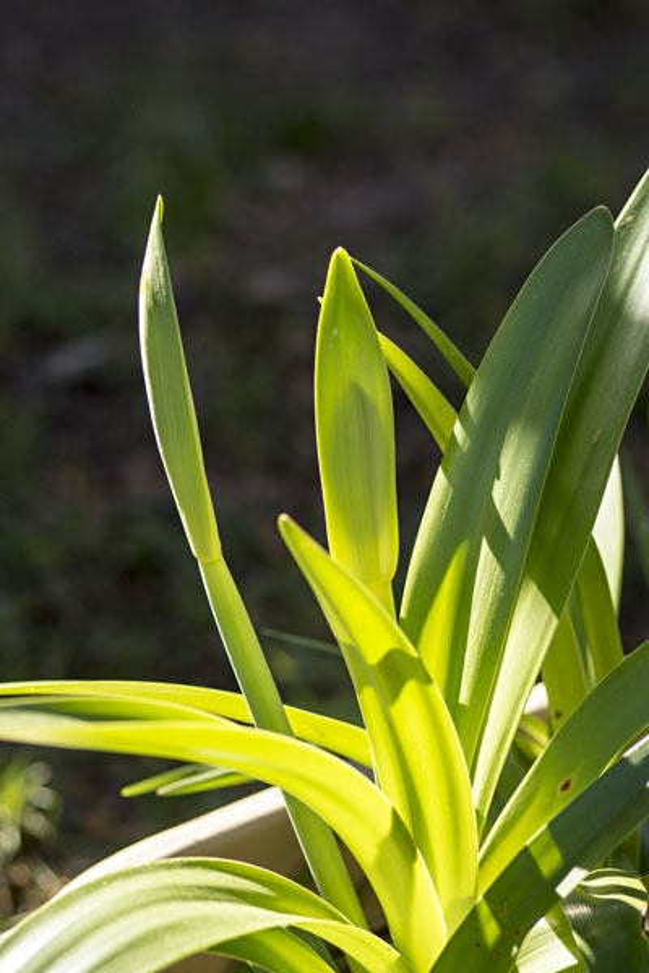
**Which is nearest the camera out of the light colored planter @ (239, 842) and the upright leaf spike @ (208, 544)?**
the upright leaf spike

